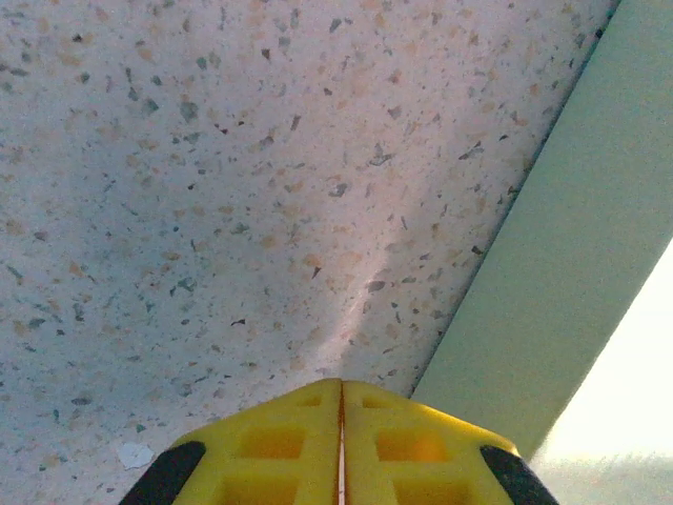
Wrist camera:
Operator: How far is it from pixel x=247, y=453 over to pixel x=576, y=391 (millimeters)?
Robot: Roughly 61 millimeters.
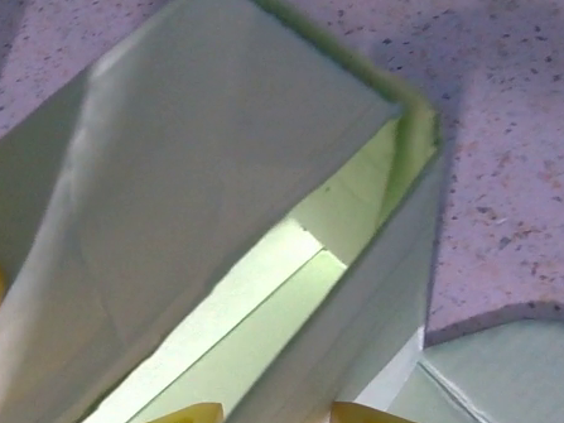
Operator: How far is it from pixel x=443, y=279 over to pixel x=266, y=4 (millimeters)?
Robot: Roughly 103 millimeters.
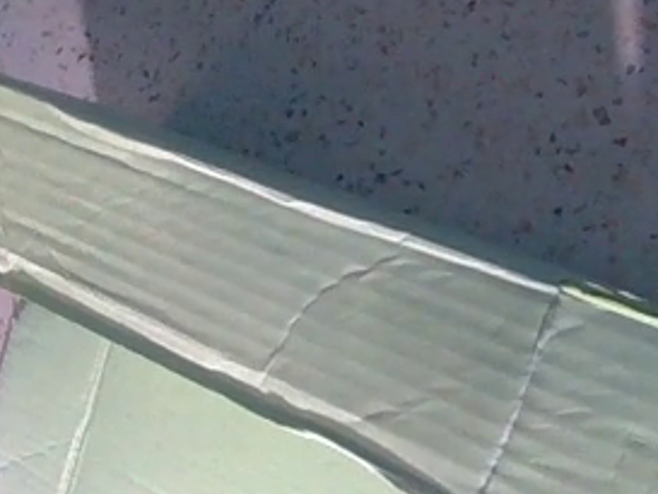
Operator: How far is it from pixel x=413, y=381 over to pixel x=591, y=189 (millimeters)?
Robot: Roughly 110 millimeters.
